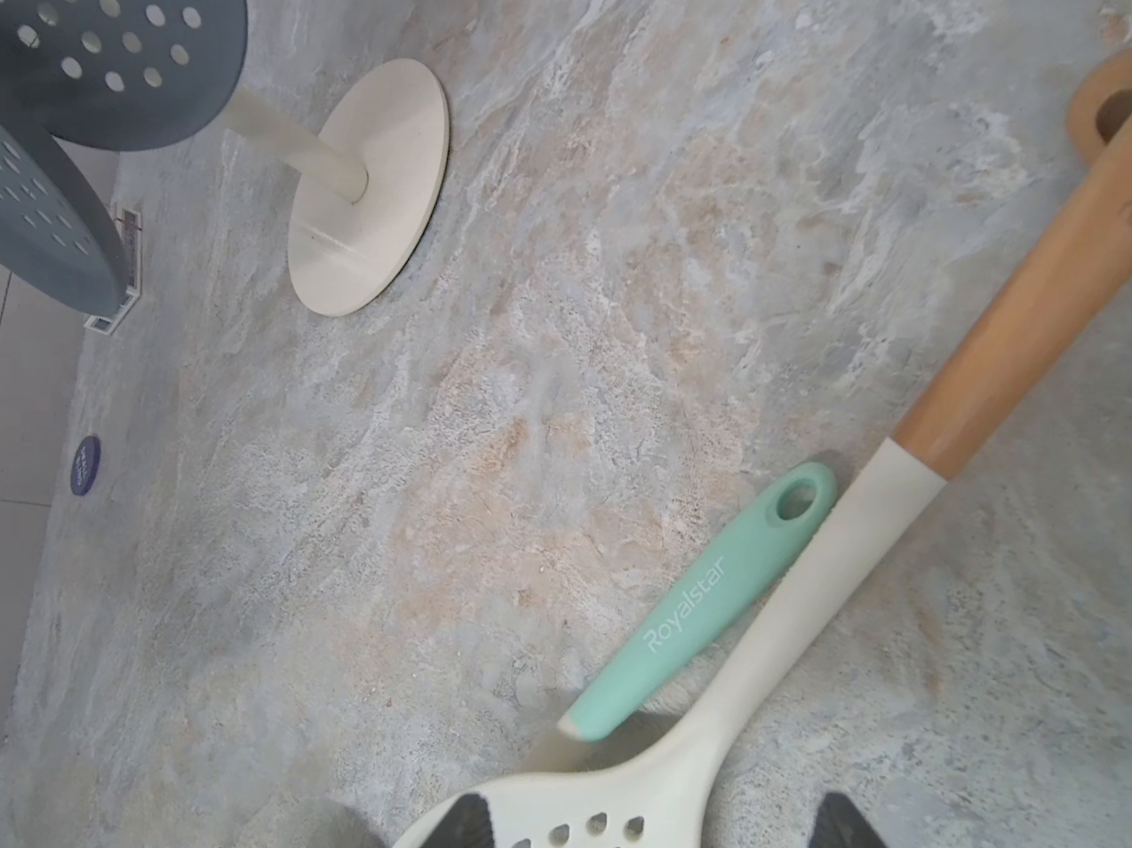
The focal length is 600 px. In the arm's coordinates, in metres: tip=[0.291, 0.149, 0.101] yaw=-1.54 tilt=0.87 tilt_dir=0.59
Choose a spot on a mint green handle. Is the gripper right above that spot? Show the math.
Mint green handle: pixel (754, 550)
Where the gripper would land: (821, 740)
Gap right in the image ≈ -0.016 m
Gap up in the image ≈ 0.051 m
Image right, in the arm's axes = (cos(yaw), sin(yaw)) = (cos(-1.54), sin(-1.54)) = (0.031, -1.000)
Image up, in the arm's axes = (-sin(yaw), cos(yaw)) = (1.000, 0.031)
Move = gap right × image right + gap up × image up = -0.016 × (0.031, -1.000) + 0.051 × (1.000, 0.031) = (0.051, 0.018) m
Target = tip + move = (0.291, 0.149) + (0.051, 0.018) = (0.342, 0.167) m
Length of the move = √(0.051² + 0.018²) = 0.054 m
Lined up (within 0.02 m)? 0.054 ≥ 0.02, so no
